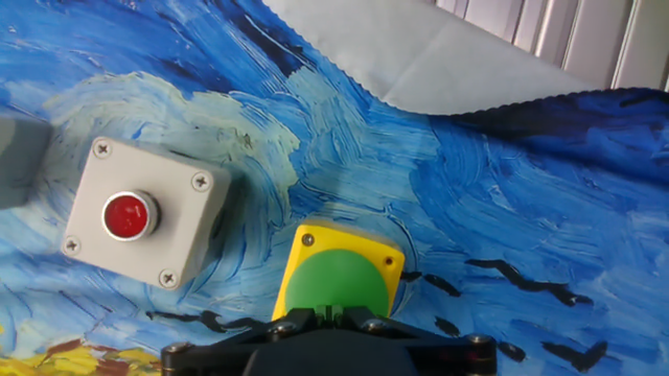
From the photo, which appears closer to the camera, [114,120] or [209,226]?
[209,226]

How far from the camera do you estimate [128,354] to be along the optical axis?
362mm

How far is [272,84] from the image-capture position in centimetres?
35.4

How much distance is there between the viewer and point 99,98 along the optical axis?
1.167ft

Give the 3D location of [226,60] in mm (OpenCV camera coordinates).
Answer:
(-83, -92, 353)

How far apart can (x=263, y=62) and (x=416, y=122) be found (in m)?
0.123

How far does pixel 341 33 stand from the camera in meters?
0.346

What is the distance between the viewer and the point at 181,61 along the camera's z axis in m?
0.354

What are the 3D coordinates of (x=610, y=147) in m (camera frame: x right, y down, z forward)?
(0.193, -0.025, 0.336)

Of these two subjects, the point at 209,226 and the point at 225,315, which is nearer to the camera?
the point at 209,226

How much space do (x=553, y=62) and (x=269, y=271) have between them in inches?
10.34

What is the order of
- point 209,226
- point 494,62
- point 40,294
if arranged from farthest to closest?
point 40,294
point 494,62
point 209,226

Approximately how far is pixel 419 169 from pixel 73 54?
0.272 meters

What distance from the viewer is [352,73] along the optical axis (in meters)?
0.350

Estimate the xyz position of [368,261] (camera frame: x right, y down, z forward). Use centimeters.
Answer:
(1.8, 4.5, 27.4)

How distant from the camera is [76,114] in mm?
357

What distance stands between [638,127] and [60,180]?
42.4 cm

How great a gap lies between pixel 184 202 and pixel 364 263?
0.110 m

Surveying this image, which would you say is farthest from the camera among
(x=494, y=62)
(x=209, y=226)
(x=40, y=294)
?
(x=40, y=294)

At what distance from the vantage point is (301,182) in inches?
13.86

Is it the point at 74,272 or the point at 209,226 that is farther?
the point at 74,272

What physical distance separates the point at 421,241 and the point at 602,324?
149mm

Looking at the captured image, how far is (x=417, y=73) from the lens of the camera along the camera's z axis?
1.133ft
